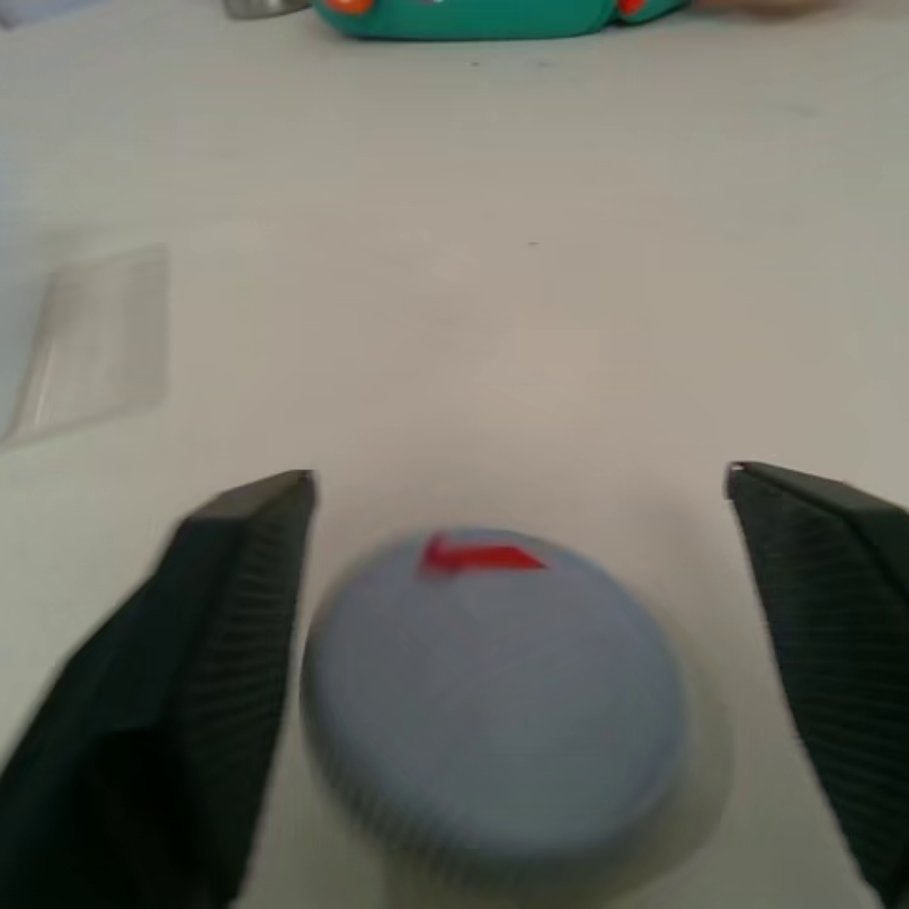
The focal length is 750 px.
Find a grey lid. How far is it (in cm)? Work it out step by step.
Location: (495, 699)
Endpoints: (319, 614), (675, 782)
Size in pixels = sqrt((675 - 319)^2 + (782 - 614)^2) = 394 px
Real size ≈ 4.5 cm
Depth = focal length * real size / size in pixels = 750 * 4.5 / 394 = 8.6 cm
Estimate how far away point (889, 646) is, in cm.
6.6
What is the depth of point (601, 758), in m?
0.075
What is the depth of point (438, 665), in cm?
8.3
